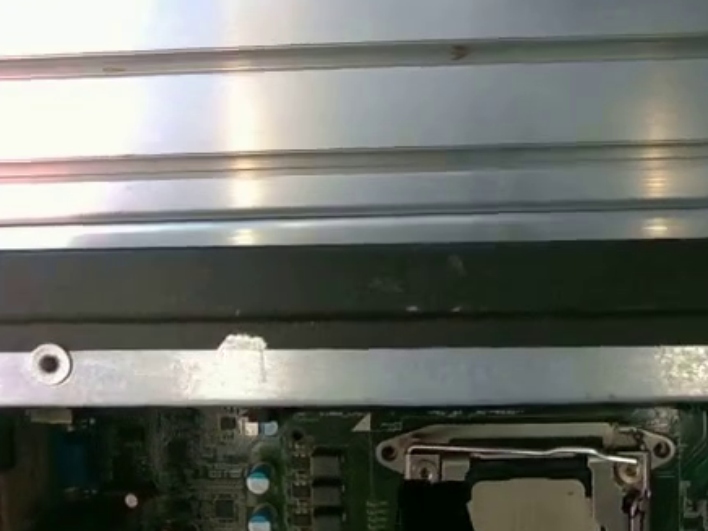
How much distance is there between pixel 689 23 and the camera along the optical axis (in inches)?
9.04

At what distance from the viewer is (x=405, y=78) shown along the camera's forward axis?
243 millimetres

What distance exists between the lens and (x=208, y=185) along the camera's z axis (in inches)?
9.98

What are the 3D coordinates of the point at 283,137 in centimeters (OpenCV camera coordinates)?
(-2.7, -4.9, 24.9)

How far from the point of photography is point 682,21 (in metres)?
0.23

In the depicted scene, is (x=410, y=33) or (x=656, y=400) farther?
(x=410, y=33)

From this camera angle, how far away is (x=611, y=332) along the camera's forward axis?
0.07 m

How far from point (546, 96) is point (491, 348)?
19.0 centimetres

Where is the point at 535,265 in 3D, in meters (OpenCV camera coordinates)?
(0.020, 0.000, 0.070)

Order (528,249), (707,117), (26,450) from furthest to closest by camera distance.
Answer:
(707,117)
(26,450)
(528,249)

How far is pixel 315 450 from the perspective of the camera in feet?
0.74

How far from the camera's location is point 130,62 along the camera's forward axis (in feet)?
0.83

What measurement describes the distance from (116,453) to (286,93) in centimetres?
14.6

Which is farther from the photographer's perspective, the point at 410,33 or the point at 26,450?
the point at 410,33

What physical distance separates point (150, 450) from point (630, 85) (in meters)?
0.22

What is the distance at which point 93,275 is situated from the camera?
0.244ft

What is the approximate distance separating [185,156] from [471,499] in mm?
164

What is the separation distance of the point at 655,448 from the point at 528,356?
0.18m

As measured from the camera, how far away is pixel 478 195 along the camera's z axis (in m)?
0.24

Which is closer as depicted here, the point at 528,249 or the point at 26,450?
the point at 528,249

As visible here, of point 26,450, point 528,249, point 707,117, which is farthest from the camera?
point 707,117

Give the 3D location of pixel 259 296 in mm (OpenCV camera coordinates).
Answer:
(-11, 3, 73)

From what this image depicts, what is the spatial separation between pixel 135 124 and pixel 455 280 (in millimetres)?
214
